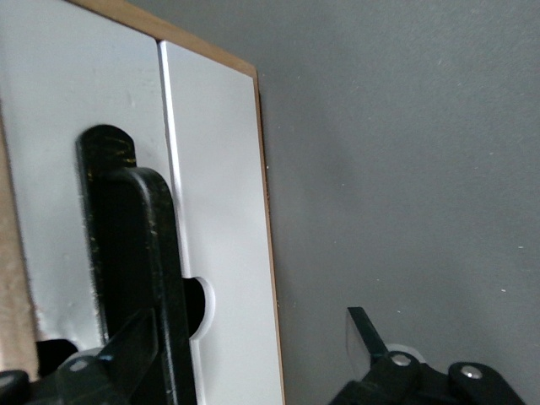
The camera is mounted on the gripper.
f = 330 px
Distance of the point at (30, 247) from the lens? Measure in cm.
12.1 centimetres
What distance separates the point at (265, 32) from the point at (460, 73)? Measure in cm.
15.7 centimetres
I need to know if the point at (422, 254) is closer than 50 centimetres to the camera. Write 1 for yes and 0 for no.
1
